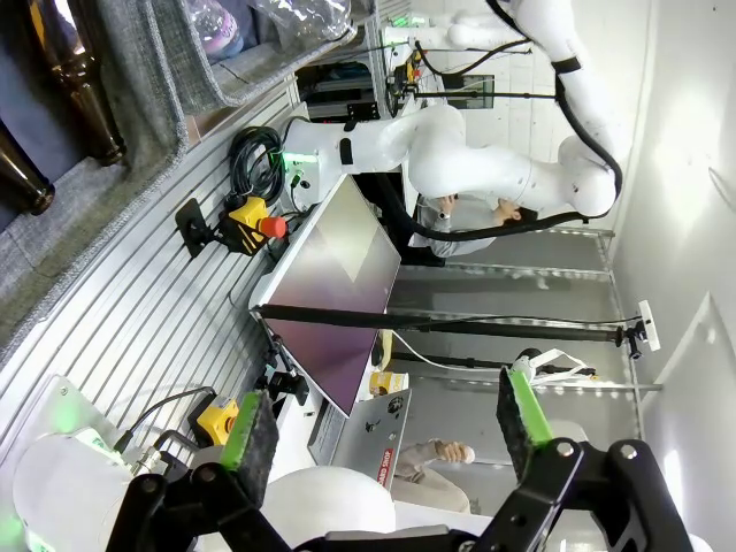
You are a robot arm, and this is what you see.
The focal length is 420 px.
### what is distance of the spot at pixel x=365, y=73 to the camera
Around 2.19m.

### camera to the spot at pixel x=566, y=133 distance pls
Around 3.03m.

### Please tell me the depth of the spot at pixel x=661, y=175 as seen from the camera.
Around 2.50m.

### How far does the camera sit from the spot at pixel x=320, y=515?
Around 0.27m.

